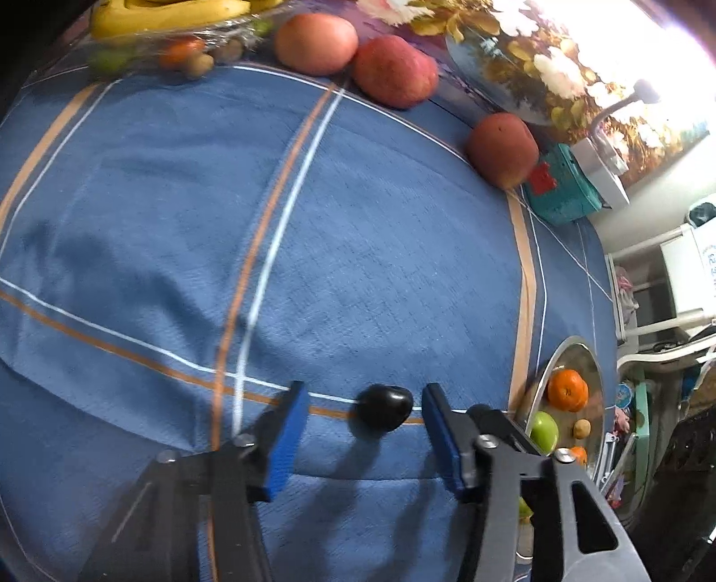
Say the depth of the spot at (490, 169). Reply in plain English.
The depth is 21.4 cm.
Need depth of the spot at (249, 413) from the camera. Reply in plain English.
Roughly 11.2 cm from the viewpoint.
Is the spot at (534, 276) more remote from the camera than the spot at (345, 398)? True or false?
true
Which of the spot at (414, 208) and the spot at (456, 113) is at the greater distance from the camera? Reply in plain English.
The spot at (456, 113) is farther.
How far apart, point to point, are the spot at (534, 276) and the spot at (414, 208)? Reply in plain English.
About 14.1 cm.
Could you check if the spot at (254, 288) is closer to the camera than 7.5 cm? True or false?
false
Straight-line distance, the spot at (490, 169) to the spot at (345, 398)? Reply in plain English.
roughly 23.6 cm
